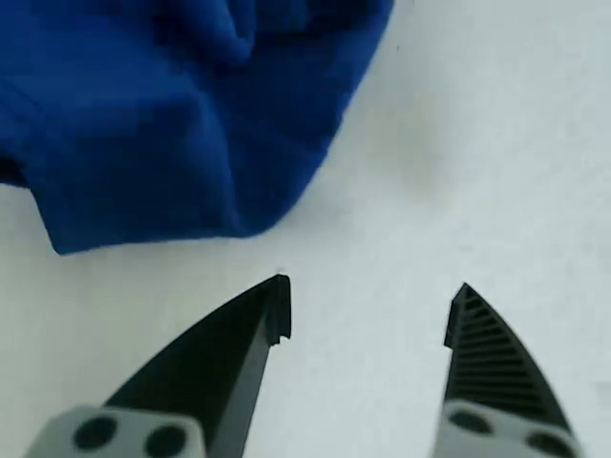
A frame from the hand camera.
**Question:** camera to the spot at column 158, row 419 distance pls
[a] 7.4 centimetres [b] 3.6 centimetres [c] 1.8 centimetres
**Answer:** a

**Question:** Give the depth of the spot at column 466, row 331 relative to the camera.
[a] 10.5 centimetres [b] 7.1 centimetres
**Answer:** a

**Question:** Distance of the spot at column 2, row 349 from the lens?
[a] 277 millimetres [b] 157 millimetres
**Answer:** b

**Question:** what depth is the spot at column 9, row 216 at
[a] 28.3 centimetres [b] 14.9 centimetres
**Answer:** b

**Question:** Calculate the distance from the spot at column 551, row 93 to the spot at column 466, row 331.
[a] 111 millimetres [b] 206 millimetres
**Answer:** a

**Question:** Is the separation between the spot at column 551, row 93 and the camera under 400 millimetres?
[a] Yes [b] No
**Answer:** a

